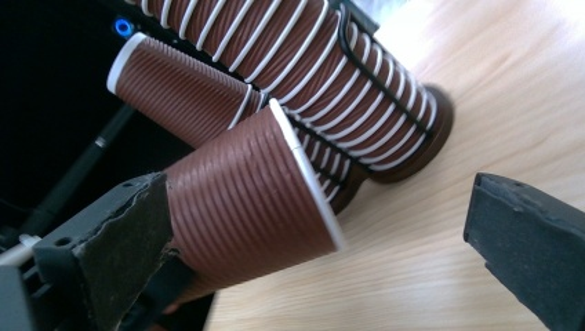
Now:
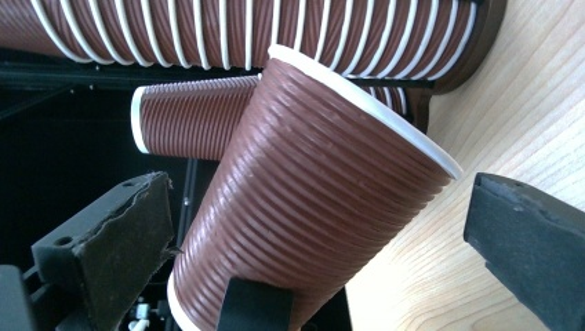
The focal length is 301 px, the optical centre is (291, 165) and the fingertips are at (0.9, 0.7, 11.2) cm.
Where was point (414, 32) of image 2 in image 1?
[379, 131]
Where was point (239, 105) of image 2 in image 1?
[220, 102]
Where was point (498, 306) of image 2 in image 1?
out of view
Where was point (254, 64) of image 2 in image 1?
[255, 81]
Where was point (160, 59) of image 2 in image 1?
[181, 31]
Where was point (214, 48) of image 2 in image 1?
[232, 53]
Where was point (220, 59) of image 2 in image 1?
[230, 62]
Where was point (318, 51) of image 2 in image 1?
[307, 103]
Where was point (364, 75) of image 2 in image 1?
[330, 138]
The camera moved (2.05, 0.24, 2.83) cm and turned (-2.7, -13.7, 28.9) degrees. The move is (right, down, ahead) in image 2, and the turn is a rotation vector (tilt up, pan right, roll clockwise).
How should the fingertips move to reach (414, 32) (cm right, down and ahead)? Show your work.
Match in image 1: (379, 131)
Lens distortion: small, but the shift is too small to rely on once the turn is undone
Depth ≈ 19.2 cm
Right of the camera = (x - centre x) · depth / focal length = (414 - 291) · 19.2 / 301 = 7.8 cm
Down from the camera = (y - centre y) · depth / focal length = (32 - 165) · 19.2 / 301 = -8.5 cm
From the fingertips = (right, down, depth) - fingertips = (7.8, -8.5, 19.2) - (0.9, 0.7, 11.2) = (6.9, -9.2, 8.0) cm
If I closed now, would that point be between the fingertips? no
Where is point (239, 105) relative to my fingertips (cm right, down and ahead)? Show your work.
Match in image 1: (220, 102)
Lens distortion: small
Corrected for the turn = (220, 102) rotated by (2.7, 13.7, -28.9) degrees = (266, 114)
Shift in x = 266 - 239 = 27 px
Pixels from centre = 266 - 291 = -25 px
Depth = (focal length · move right - pixels from centre · move ahead) / shift = (301 · 2.05 - (-25) · 2.83) / 27 = (617.05 - (-70.75)) / 27 = 687.8 / 27 = 25.5 cm
Right of the camera = (x - centre x) · depth / focal length = (239 - 291) · 25.5 / 301 = -4.4 cm
Down from the camera = (y - centre y) · depth / focal length = (105 - 165) · 25.5 / 301 = -5.1 cm
From the fingertips = (right, down, depth) - fingertips = (-4.4, -5.1, 25.5) - (0.9, 0.7, 11.2) = (-5.3, -5.8, 14.3) cm
If I closed now, would that point be between the fingertips? no
